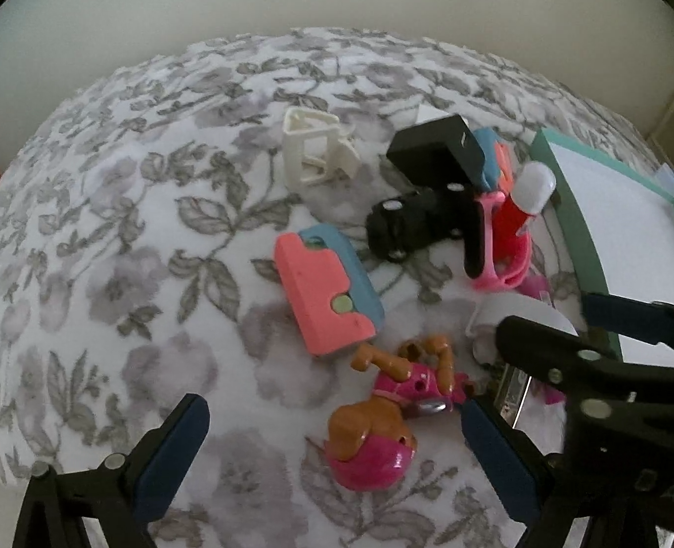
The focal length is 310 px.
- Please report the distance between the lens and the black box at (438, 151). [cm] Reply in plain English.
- Seen from the camera, the black box at (438, 151) lies at a depth of 16.1 cm.
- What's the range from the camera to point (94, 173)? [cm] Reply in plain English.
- From where the picture was taken, point (94, 173) is about 23.7 cm away.
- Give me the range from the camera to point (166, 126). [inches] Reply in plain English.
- Point (166, 126) lies at roughly 10.2 in from the camera.
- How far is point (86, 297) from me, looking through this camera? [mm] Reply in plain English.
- The estimated depth of point (86, 297) from the camera is 170 mm.
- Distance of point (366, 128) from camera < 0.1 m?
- No
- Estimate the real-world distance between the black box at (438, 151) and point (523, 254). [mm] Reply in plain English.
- The distance from the black box at (438, 151) to point (523, 254) is 85 mm.
